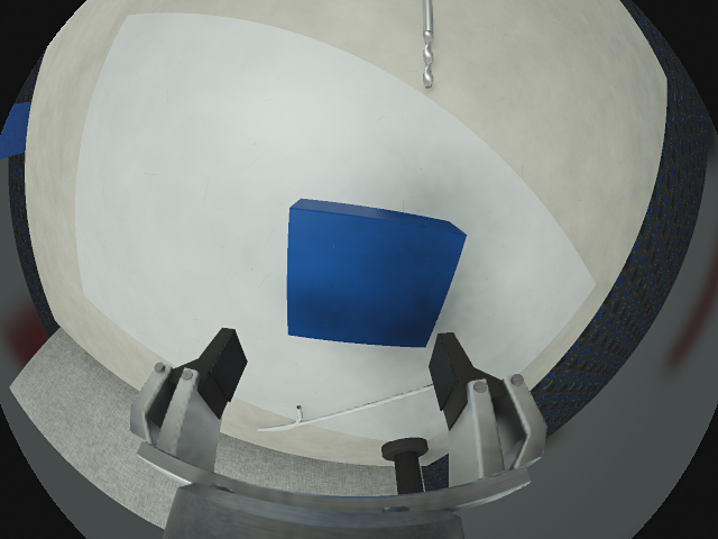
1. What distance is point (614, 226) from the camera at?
around 0.180 metres
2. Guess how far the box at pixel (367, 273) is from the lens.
around 0.159 metres
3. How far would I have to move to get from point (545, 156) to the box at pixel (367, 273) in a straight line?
around 0.195 metres
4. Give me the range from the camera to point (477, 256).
around 0.195 metres
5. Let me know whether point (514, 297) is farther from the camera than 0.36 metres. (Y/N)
N
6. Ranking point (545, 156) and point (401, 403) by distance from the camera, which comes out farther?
point (401, 403)
